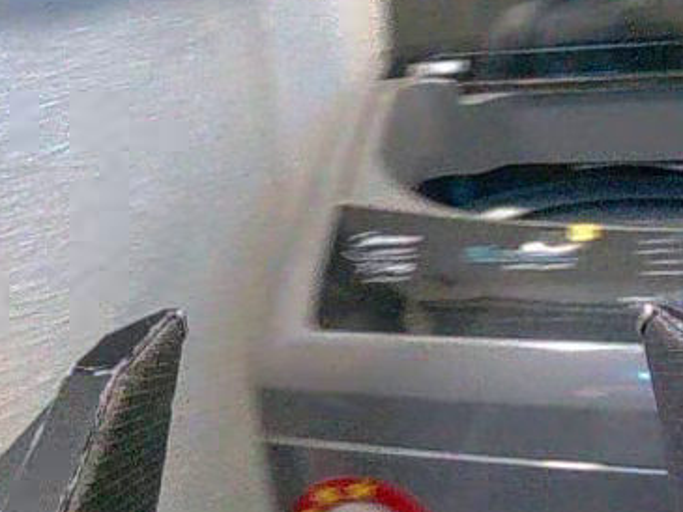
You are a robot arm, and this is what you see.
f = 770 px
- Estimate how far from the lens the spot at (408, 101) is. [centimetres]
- 64.2 cm.
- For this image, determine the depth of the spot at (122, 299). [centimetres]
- It's roughly 49.2 cm from the lens.
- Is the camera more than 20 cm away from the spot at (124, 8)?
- yep
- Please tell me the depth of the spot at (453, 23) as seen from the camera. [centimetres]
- About 68.0 cm.
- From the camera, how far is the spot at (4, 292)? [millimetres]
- It's 371 mm away.
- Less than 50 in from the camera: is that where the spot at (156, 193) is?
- yep
